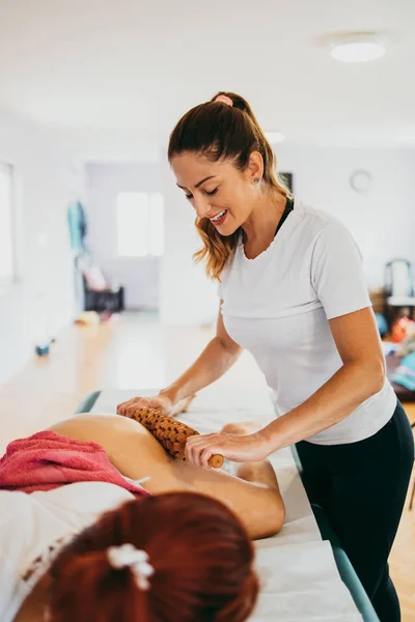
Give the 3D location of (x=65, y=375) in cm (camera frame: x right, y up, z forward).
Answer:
(-117, -54, 484)

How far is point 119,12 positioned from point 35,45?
72 cm

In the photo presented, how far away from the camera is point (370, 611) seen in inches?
40.2

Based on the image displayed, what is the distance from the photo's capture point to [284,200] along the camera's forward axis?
3.98ft

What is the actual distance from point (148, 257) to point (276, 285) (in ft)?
26.9

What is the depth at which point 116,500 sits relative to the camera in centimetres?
98

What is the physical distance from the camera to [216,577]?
604 mm

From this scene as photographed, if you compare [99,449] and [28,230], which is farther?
[28,230]

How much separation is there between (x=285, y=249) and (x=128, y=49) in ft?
8.54

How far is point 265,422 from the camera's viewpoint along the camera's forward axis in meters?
1.95

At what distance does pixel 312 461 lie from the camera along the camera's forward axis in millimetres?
1331

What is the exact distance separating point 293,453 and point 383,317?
5.06m

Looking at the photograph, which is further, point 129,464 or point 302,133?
point 302,133

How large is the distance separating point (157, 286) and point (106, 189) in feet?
5.59

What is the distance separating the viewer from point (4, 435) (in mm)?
3463

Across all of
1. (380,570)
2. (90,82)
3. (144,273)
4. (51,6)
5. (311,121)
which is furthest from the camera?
(144,273)

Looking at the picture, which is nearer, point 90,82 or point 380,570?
point 380,570

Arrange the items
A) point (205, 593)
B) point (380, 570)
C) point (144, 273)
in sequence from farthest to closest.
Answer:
point (144, 273) → point (380, 570) → point (205, 593)

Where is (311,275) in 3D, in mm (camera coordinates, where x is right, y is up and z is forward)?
(200, 69, 1118)

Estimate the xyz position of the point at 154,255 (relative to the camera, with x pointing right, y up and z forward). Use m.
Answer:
(-0.85, 0.88, 9.31)

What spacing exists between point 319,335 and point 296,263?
0.52 feet

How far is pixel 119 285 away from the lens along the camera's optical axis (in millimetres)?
8969

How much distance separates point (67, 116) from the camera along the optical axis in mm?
5238
